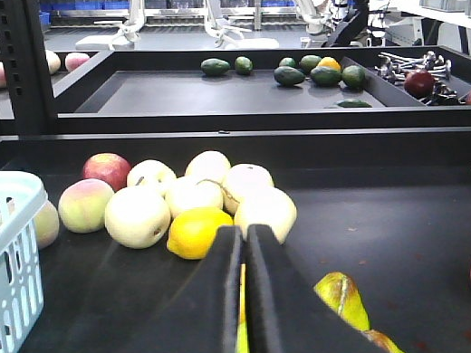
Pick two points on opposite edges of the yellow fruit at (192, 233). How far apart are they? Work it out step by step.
Real span ~ 7.9 cm
Opposite edges: (175, 254), (215, 207)
Apparent span = sqrt((215 - 175)**2 + (254 - 207)**2) = 62 px
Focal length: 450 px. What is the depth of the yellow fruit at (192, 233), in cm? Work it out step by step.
Depth = focal length * real span / apparent span = 450 * 7.9 / 62 = 57.3 cm
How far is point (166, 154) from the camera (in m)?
0.828
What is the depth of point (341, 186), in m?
0.777
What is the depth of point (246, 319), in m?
0.115
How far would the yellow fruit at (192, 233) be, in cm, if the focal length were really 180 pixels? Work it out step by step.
Depth = focal length * real span / apparent span = 180 * 7.9 / 62 = 22.9 cm
